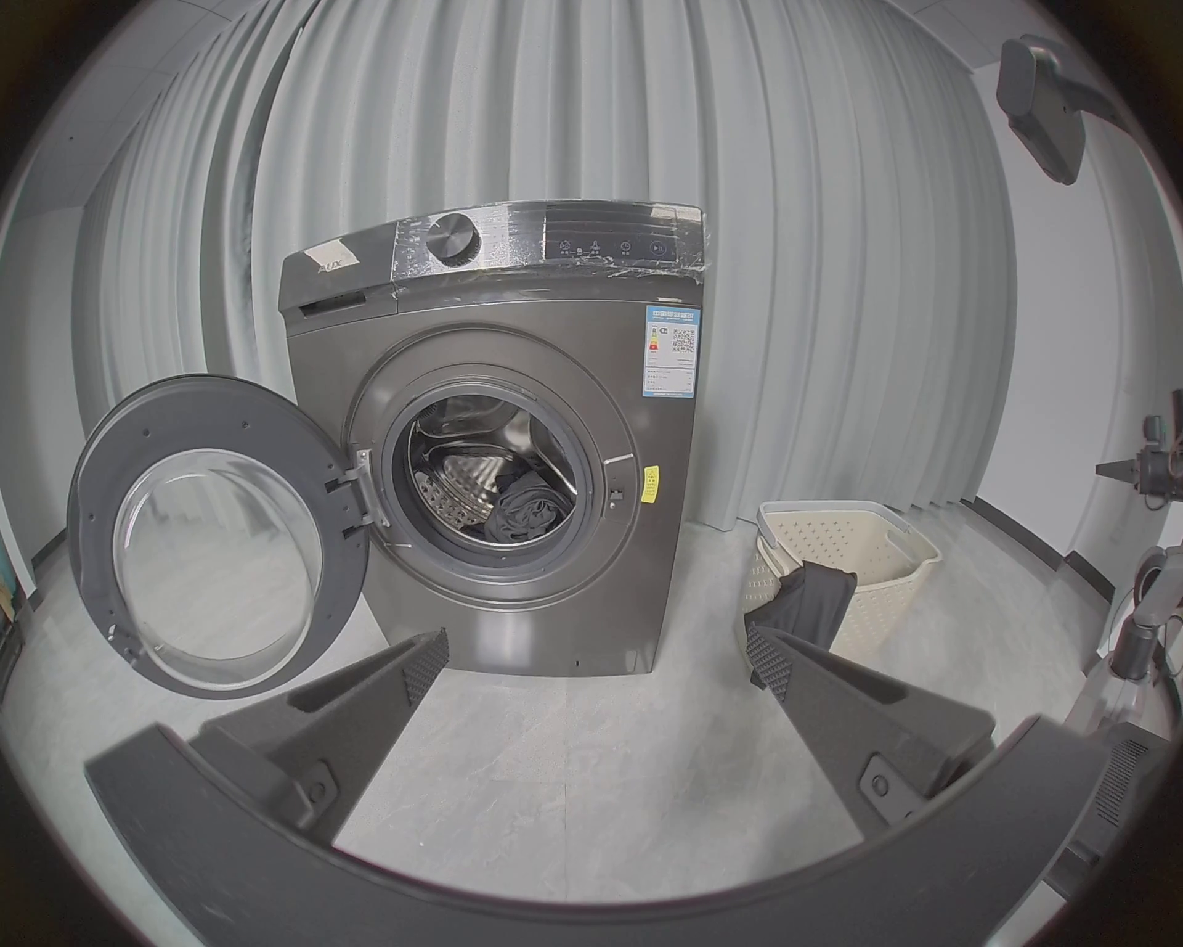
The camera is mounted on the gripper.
Input: From which side should air be blown at the cream laundry basket at 869,541 to move it away from the photo's middle, right or left?
Output: left
Input: Which vertical edge of the picture, right or left, is nearest to the cream laundry basket at 869,541?
Output: right
